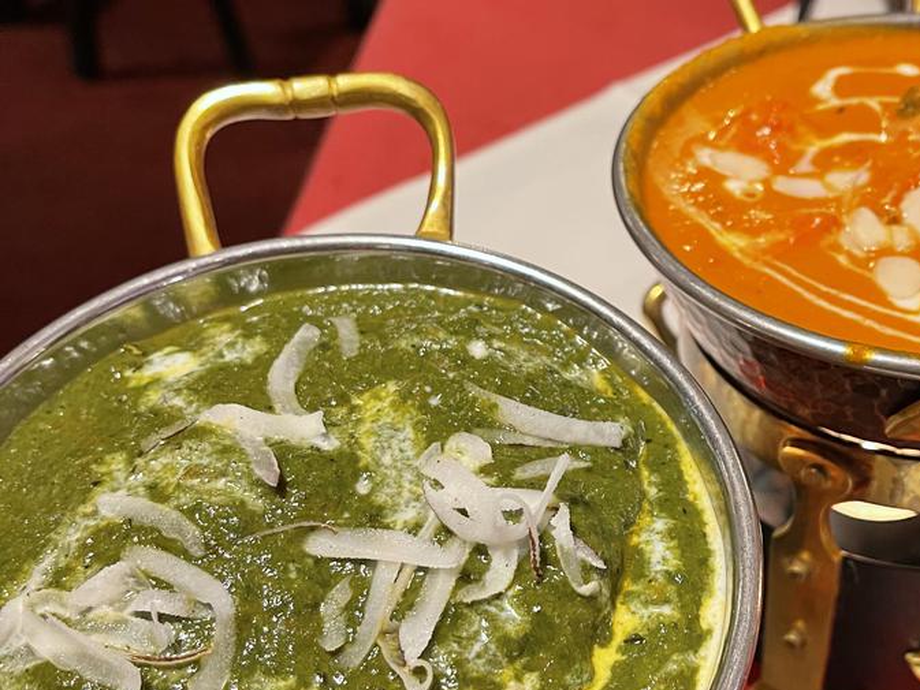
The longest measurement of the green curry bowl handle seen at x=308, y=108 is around 6 centimeters.
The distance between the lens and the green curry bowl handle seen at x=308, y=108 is 34 centimeters.
